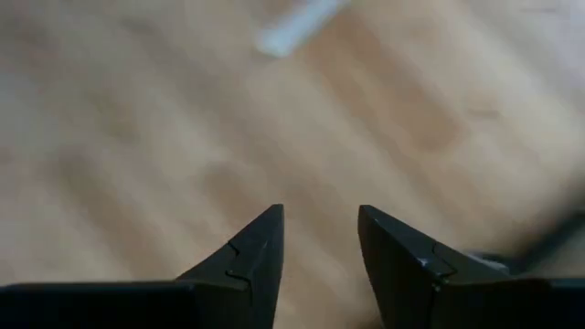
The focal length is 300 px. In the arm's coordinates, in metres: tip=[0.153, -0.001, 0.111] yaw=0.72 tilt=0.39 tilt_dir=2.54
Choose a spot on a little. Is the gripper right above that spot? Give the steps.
Little: at (298, 26)
Where the gripper would land: (328, 191)
Offset right in the image ≈ -0.023 m
Offset up in the image ≈ 0.130 m
Image right, in the arm's axes = (cos(yaw), sin(yaw)) = (cos(0.72), sin(0.72)) = (0.752, 0.659)
Image up, in the arm's axes = (-sin(yaw), cos(yaw)) = (-0.659, 0.752)
Move = offset right × image right + offset up × image up = -0.023 × (0.752, 0.659) + 0.130 × (-0.659, 0.752) = (-0.103, 0.083) m
Target = tip + move = (0.153, -0.001) + (-0.103, 0.083) = (0.050, 0.082) m
Distance to move = √((-0.103)² + 0.083²) = 0.132 m
Lined up (within 0.02 m)? 0.132 ≥ 0.02, so no
